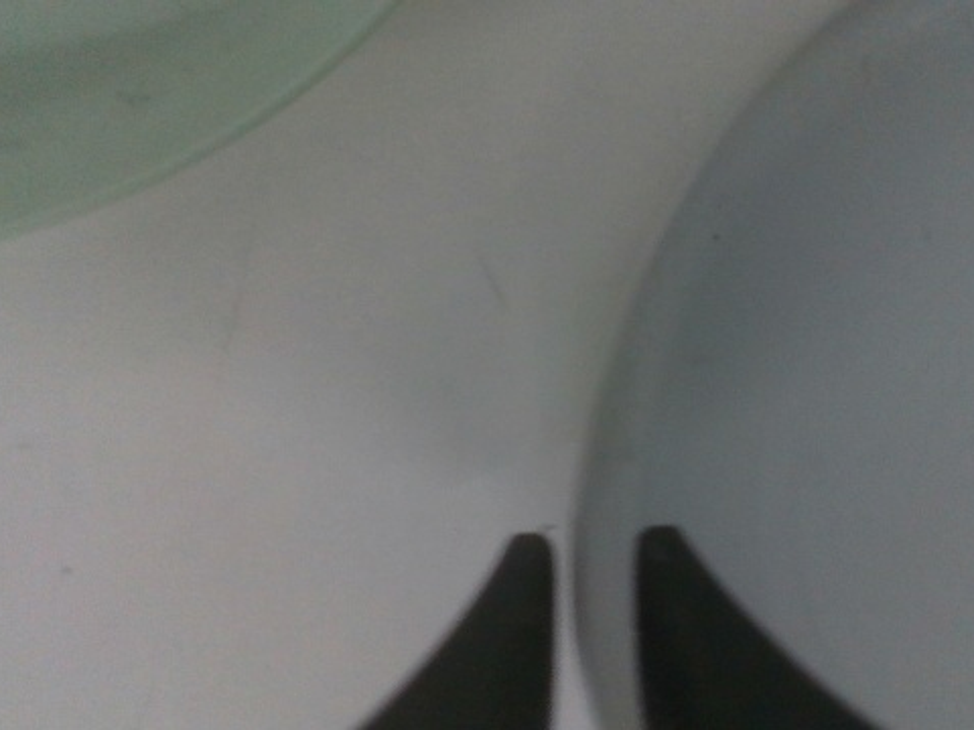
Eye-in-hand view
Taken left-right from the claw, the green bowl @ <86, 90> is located 6.7 cm left.
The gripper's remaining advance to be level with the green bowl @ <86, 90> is 2.5 cm.
